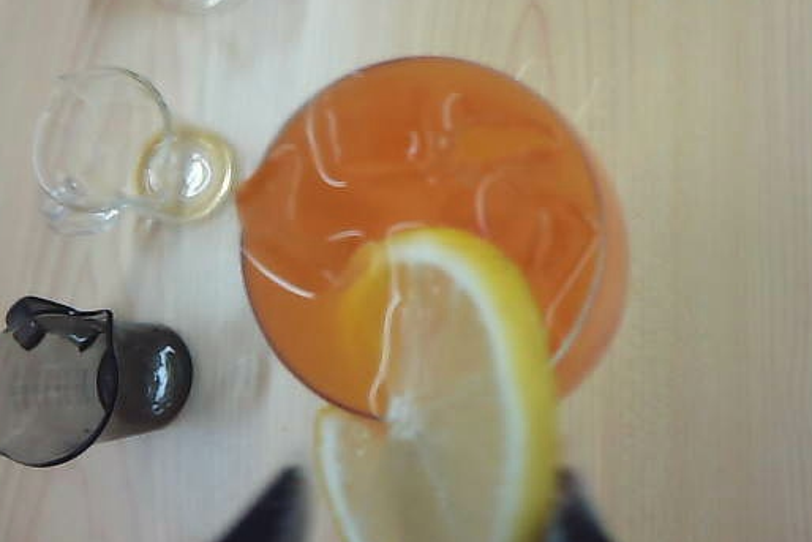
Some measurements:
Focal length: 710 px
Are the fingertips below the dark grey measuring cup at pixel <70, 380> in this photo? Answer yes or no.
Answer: Yes.
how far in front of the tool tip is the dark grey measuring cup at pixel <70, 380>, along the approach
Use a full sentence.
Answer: In the pointing direction, the distance still to close between the jaws and the dark grey measuring cup at pixel <70, 380> is 16.5 cm.
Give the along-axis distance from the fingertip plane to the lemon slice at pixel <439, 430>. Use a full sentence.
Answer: The lemon slice at pixel <439, 430> lies ahead of the gripper tips, along the gripper axis, by 1.9 cm.
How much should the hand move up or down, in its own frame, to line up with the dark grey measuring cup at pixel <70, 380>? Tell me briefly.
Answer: Shift 13.2 cm down.
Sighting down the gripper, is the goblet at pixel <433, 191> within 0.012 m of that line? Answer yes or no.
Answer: no
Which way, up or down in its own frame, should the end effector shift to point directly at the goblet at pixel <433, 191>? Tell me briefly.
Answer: You'd move up.
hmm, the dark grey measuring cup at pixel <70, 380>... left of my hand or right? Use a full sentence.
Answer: Relative to the gripper, the dark grey measuring cup at pixel <70, 380> is on the left.
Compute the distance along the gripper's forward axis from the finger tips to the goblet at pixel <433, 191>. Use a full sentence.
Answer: The forward offset of the goblet at pixel <433, 191> from the gripper's fingertips along the tool axis is 4.1 cm.
